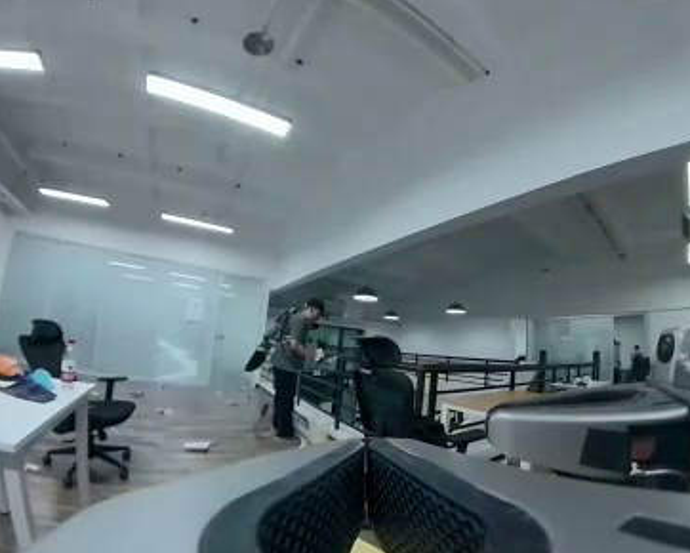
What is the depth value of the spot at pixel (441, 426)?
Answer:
1.44 meters
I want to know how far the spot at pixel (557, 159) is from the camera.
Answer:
1.47 meters
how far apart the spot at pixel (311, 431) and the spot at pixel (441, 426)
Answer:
1.81 meters
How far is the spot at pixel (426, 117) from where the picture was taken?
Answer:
2.63 meters
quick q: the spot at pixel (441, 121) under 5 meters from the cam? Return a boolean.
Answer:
true
